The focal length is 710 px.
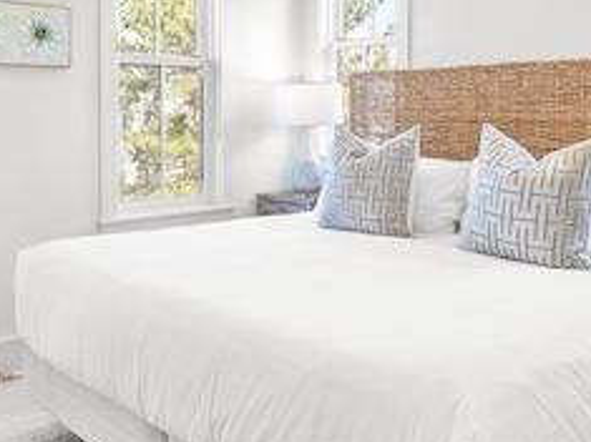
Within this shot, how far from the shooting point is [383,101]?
407 cm

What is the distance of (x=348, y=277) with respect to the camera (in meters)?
2.23

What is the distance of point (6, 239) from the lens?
343 centimetres

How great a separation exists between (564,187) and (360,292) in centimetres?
89

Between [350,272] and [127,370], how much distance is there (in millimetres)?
741

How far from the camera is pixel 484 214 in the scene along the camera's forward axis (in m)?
2.63

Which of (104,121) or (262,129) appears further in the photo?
(262,129)

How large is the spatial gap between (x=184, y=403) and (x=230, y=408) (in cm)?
19

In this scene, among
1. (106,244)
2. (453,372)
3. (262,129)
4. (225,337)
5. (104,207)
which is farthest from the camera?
(262,129)

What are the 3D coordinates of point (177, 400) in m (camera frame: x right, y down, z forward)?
(-0.31, 0.45, 1.89)

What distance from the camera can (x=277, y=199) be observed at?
4324 mm

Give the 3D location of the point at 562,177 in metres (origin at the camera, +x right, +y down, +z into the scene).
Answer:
(0.91, -0.16, 2.46)

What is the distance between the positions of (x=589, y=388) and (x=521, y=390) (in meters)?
0.27

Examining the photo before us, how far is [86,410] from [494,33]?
2651mm

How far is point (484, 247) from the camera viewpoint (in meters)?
2.61

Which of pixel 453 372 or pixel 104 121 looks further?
pixel 104 121

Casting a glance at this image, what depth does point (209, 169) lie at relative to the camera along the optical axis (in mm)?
4370

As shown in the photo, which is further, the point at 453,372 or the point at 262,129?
the point at 262,129

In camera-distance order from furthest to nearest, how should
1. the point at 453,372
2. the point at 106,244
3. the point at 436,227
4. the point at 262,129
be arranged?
1. the point at 262,129
2. the point at 436,227
3. the point at 106,244
4. the point at 453,372

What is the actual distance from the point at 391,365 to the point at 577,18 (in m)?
2.48

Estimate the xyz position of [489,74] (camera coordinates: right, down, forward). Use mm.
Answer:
(974, -755, 3542)

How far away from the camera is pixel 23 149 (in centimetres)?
343

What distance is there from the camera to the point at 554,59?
11.2 ft
